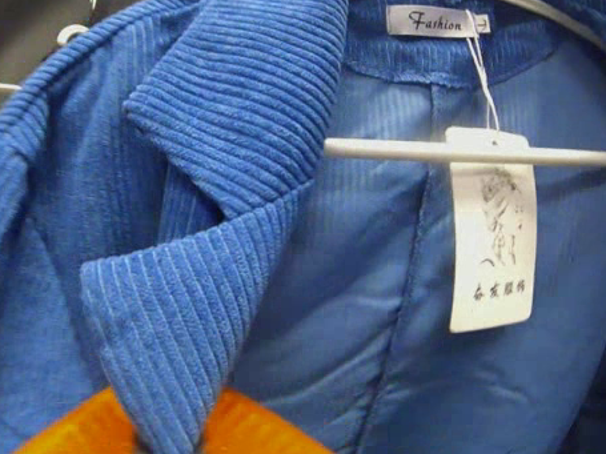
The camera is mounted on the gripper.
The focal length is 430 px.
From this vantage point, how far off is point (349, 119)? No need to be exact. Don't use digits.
sixteen centimetres
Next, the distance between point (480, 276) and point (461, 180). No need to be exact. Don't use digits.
four centimetres
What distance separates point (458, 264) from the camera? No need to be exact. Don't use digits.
sixteen centimetres
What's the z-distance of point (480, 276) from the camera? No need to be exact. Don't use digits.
sixteen centimetres
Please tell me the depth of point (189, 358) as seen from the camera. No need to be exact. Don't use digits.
ten centimetres
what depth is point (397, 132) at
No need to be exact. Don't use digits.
sixteen centimetres
